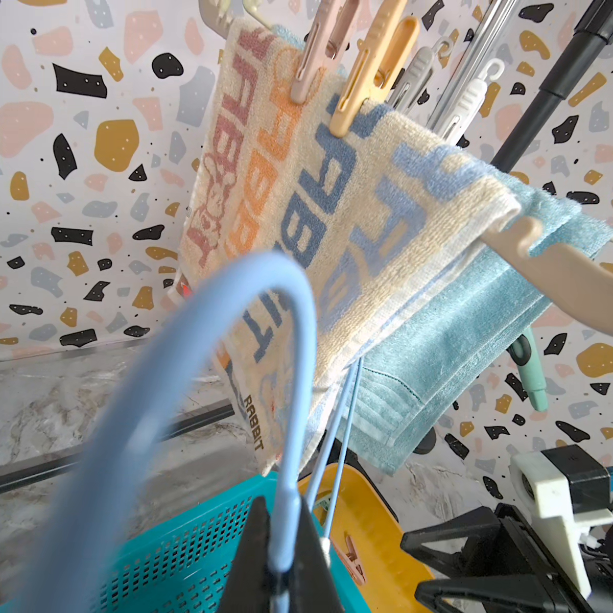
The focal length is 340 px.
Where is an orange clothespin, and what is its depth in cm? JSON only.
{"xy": [383, 52], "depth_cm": 17.6}
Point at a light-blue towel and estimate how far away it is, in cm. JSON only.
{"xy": [424, 364], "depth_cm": 29.7}
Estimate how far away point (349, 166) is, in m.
0.199
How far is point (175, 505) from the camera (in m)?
0.476
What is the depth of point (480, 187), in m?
0.144
